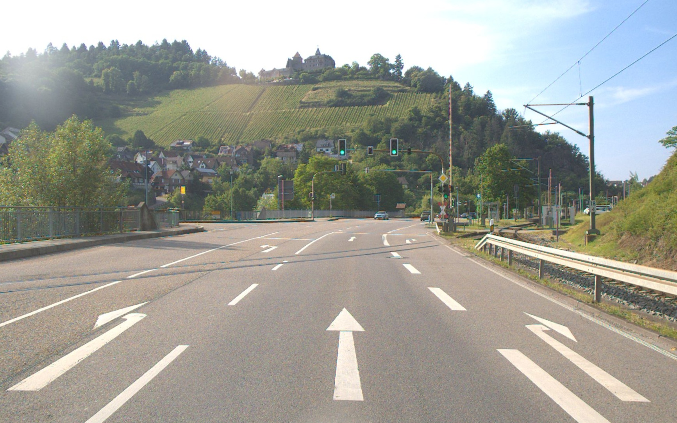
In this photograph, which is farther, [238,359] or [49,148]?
[49,148]

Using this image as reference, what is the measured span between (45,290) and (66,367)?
6.35 m

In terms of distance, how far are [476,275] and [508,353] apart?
936cm

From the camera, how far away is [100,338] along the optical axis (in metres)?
7.61

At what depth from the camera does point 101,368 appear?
618 cm

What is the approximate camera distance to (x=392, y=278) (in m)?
14.8

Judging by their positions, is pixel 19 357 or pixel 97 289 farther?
pixel 97 289

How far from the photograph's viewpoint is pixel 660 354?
23.7ft

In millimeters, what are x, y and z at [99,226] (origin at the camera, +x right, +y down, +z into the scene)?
(-10437, 621, 27693)

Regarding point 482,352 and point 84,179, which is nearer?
point 482,352

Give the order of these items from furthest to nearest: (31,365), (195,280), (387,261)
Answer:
(387,261) → (195,280) → (31,365)

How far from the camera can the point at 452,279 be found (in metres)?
15.2

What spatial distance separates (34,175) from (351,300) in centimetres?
1942

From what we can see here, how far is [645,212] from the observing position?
1056 inches

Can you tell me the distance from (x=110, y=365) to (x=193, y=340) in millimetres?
1442

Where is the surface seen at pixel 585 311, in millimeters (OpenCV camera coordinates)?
(4189, 1611, 10649)

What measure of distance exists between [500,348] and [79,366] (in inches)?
181

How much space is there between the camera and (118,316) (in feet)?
29.7

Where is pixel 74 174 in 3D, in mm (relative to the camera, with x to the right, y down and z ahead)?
(-11111, -1480, 26701)

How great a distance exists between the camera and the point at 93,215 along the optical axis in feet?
89.3

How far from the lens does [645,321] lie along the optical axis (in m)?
9.90

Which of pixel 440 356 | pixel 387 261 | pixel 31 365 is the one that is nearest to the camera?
pixel 31 365

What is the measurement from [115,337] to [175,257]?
12.9m
